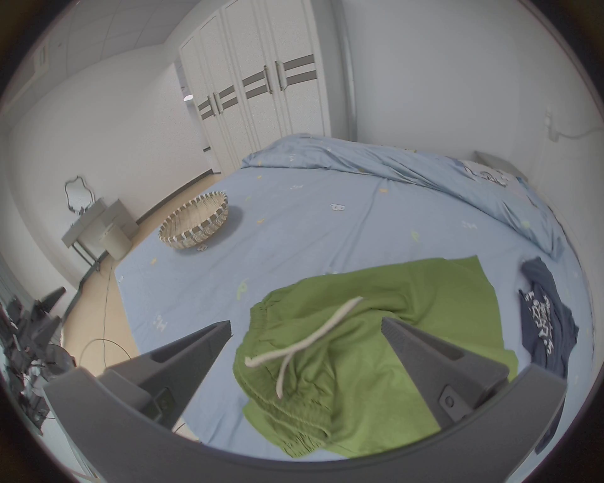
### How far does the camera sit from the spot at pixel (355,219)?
43.6 centimetres

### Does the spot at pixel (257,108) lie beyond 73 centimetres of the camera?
Yep

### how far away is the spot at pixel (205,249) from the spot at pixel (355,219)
45.1 centimetres

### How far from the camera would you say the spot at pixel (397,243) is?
35.1 centimetres

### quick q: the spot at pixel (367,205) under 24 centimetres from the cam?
Nope

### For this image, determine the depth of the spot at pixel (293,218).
48.6 centimetres

